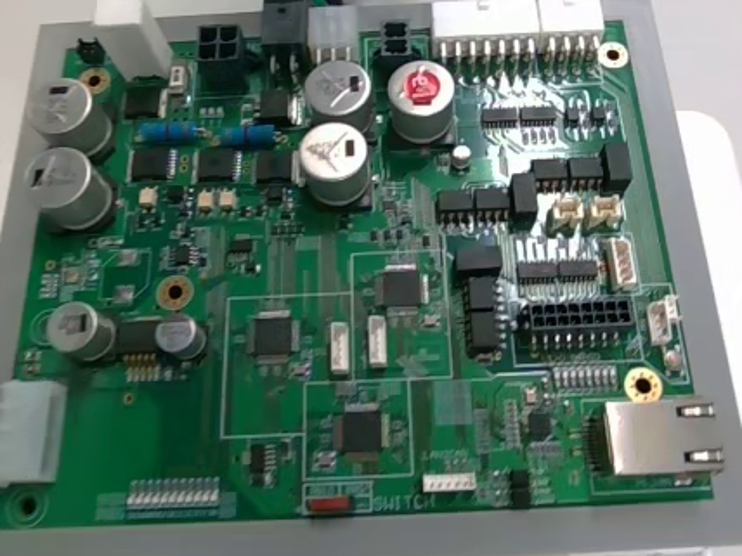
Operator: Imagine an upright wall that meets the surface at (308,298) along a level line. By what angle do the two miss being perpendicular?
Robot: 1°
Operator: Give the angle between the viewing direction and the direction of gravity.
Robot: 20°
